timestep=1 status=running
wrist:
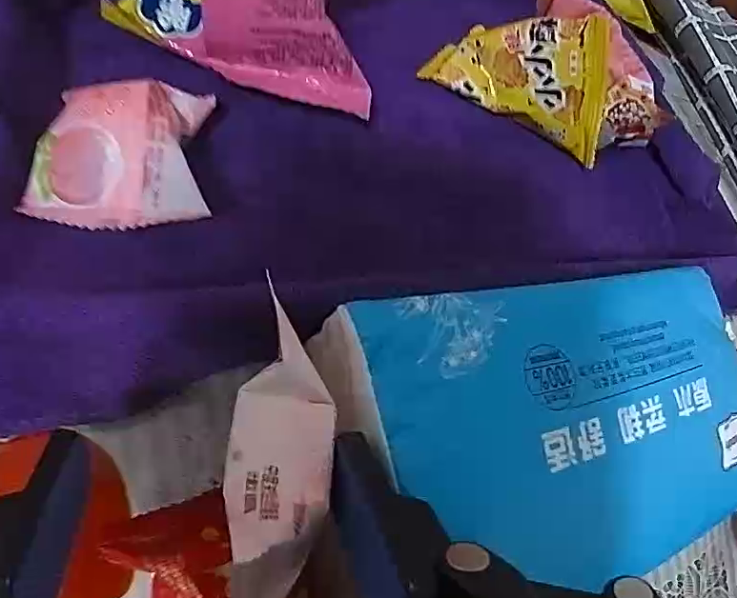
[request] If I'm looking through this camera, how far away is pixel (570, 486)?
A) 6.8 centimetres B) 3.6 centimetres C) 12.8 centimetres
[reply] C
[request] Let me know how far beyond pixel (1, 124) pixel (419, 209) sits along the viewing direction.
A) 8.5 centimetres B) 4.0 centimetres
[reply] A
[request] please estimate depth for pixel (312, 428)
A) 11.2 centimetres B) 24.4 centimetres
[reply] A
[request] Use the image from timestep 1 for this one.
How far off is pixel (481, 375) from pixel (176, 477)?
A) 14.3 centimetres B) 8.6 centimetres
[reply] B
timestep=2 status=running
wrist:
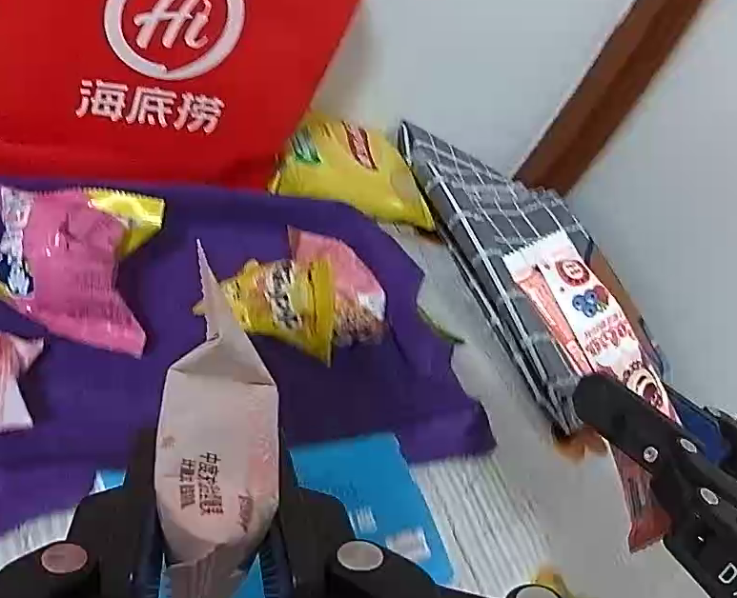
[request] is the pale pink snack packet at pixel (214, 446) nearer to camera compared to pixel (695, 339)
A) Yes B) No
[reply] A
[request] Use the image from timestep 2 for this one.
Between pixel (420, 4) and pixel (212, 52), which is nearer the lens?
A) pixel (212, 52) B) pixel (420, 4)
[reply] A
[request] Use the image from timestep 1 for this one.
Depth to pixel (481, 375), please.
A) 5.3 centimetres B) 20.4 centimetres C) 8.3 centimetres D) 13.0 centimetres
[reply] D
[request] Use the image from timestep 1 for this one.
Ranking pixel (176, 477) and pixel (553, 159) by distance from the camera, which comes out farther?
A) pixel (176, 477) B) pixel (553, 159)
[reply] B
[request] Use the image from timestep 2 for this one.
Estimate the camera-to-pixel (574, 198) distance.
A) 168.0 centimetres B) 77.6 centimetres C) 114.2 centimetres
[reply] B
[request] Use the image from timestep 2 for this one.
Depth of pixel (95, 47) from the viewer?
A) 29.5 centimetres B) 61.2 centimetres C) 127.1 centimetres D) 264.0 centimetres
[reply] A
